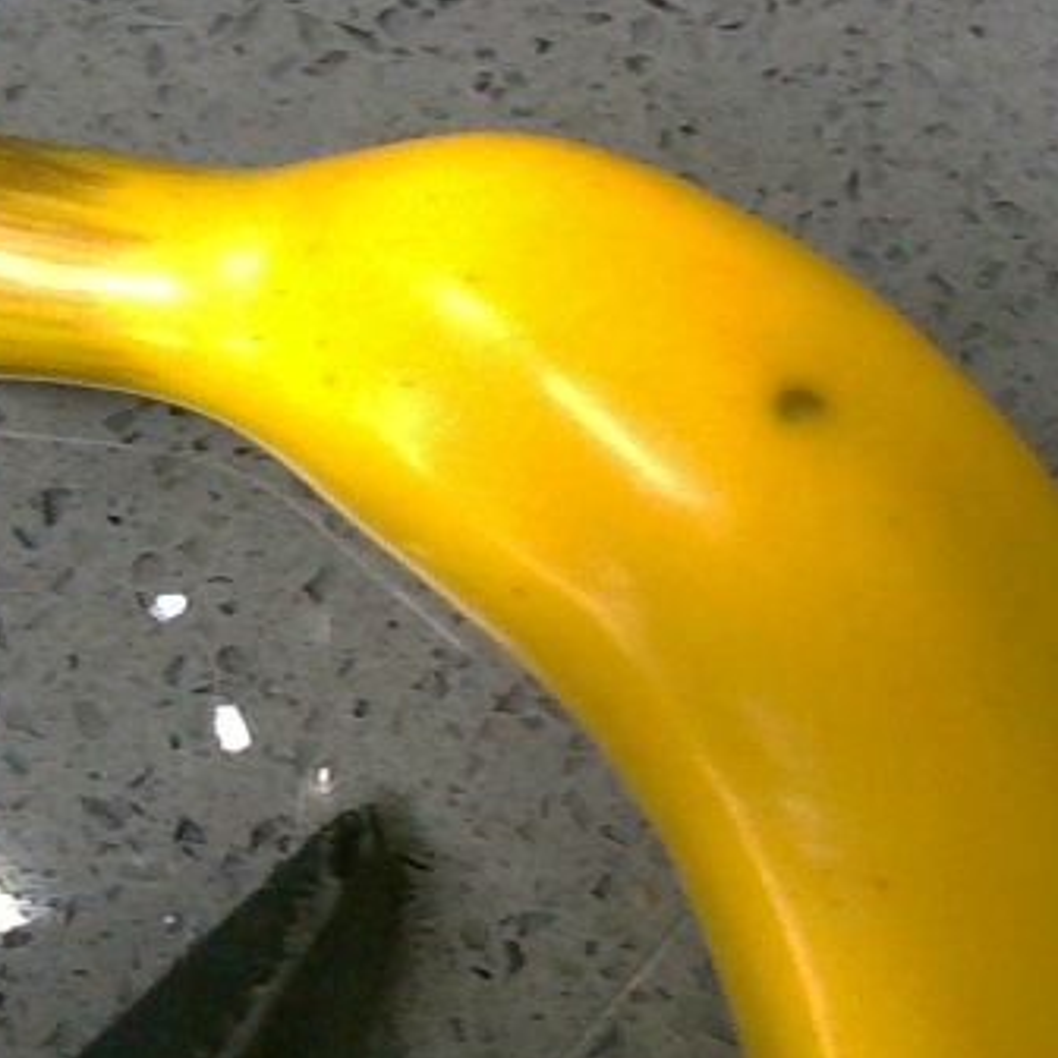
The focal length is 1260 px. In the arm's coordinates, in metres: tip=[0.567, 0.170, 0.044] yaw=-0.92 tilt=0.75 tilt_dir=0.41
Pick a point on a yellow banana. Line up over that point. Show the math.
Yellow banana: at (867, 675)
Where the gripper would land: (761, 838)
Gap right in the picture ~ -0.002 m
Gap up in the picture ~ 0.010 m
Picture right, in the arm's axes = (cos(yaw), sin(yaw)) = (cos(-0.92), sin(-0.92)) = (0.606, -0.796)
Picture up, in the arm's axes = (-sin(yaw), cos(yaw)) = (0.796, 0.606)
Move = gap right * picture right + gap up * picture up = -0.002 * (0.606, -0.796) + 0.010 * (0.796, 0.606) = (0.007, 0.008) m
Target = tip + move = (0.567, 0.170) + (0.007, 0.008) = (0.574, 0.178) m
Distance to move = sqrt(0.007**2 + 0.008**2) = 0.011 m
Lined up already (within 0.02 m)? 0.011 < 0.02, so yes
